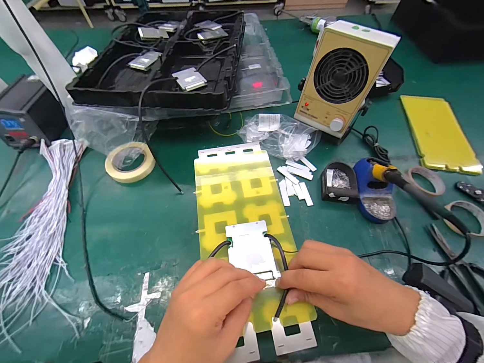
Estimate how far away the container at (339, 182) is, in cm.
51.0
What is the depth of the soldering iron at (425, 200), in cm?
38.6
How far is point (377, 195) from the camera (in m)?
0.46
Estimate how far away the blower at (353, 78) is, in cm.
51.7
